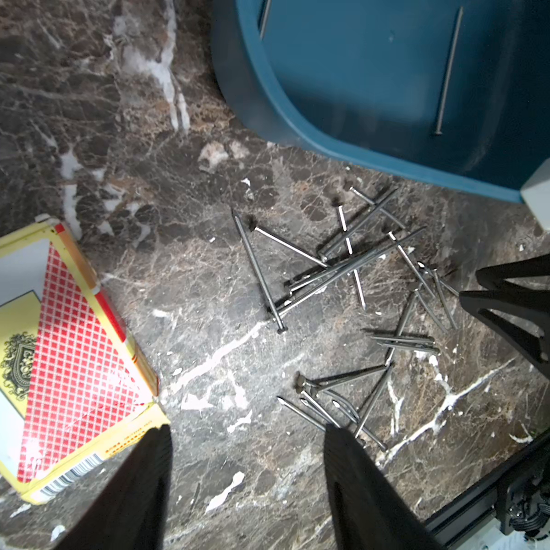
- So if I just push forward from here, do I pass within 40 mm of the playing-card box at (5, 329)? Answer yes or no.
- No
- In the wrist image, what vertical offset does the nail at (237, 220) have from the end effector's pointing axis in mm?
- 32 mm up
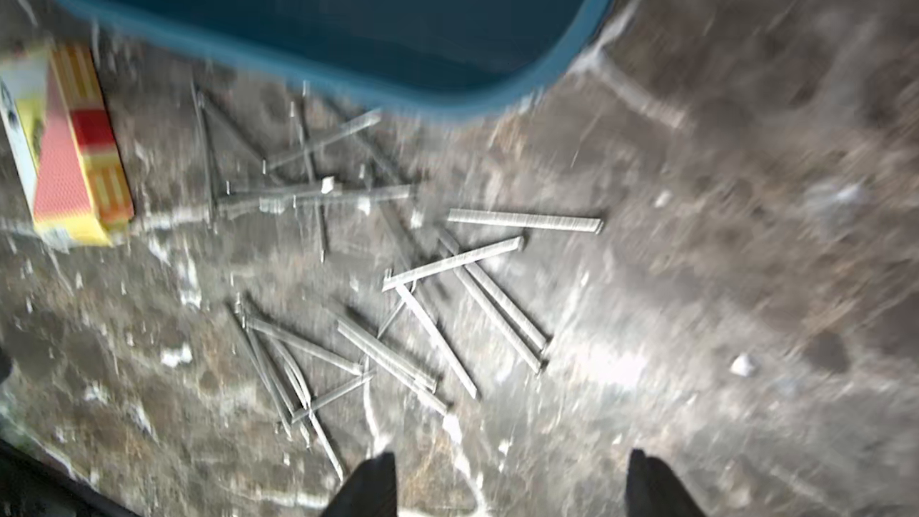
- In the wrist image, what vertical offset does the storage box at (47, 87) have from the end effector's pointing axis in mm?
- 21 mm up
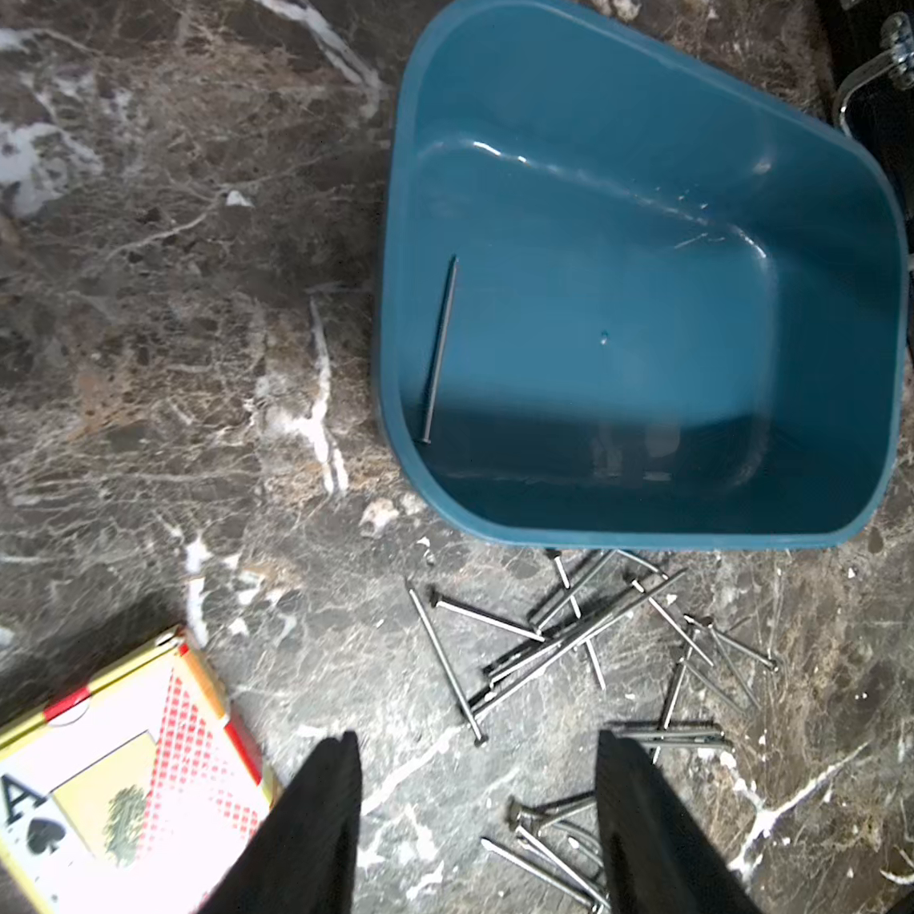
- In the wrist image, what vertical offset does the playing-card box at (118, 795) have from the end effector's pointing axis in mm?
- 78 mm down
